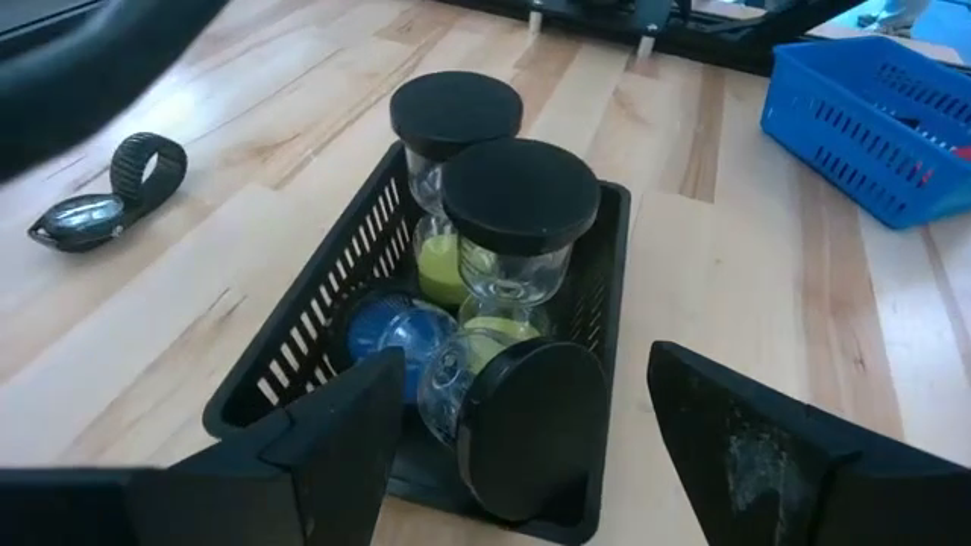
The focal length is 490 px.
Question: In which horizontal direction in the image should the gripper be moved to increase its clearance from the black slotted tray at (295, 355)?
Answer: Right.

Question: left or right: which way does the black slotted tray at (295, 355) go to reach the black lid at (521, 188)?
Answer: Right.

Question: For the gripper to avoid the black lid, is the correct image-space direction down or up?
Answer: Down.

